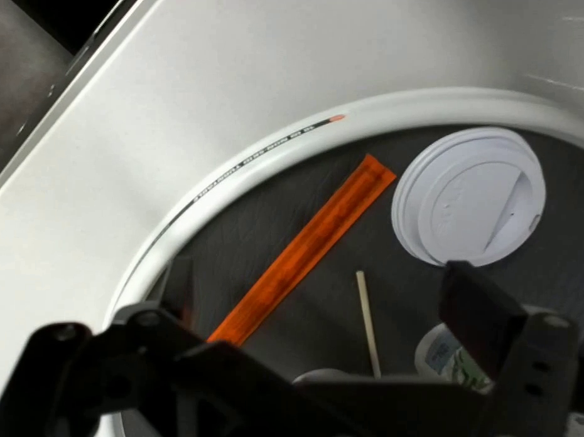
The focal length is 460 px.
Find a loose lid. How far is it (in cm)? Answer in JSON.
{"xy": [468, 193], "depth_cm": 27.0}
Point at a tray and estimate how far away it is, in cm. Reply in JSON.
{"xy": [252, 244], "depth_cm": 28.8}
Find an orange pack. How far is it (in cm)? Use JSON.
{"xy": [304, 254], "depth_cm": 29.1}
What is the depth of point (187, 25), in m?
0.247
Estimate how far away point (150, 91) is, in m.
0.260
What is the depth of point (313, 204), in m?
0.279
